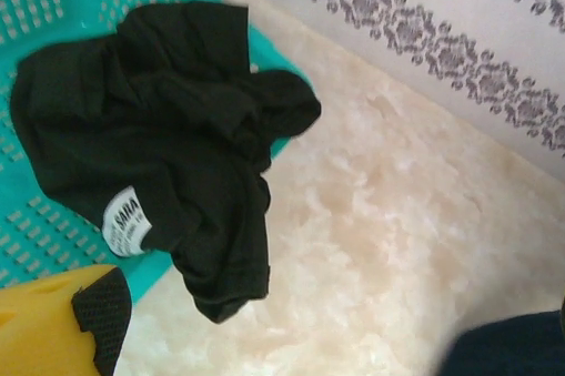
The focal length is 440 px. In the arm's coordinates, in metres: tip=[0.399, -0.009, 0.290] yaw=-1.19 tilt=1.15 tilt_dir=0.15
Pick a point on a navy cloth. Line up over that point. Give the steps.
Navy cloth: pixel (493, 365)
Spot straight below the gripper: below the image
Offset right in the image ≈ 0.265 m
Offset up in the image ≈ 0.032 m
Image right, in the arm's axes = (cos(yaw), sin(yaw)) = (cos(-1.19), sin(-1.19)) = (0.372, -0.928)
Image up, in the arm's axes = (-sin(yaw), cos(yaw)) = (0.928, 0.372)
Move = offset right * image right + offset up * image up = 0.265 * (0.372, -0.928) + 0.032 * (0.928, 0.372) = (0.128, -0.234) m
Goal = tip + move = (0.399, -0.009) + (0.128, -0.234) = (0.527, -0.243) m
Distance to move = sqrt(0.128^2 + (-0.234)^2) = 0.267 m
Lined up before moving (within 0.02 m)? 0.267 >= 0.02, so no
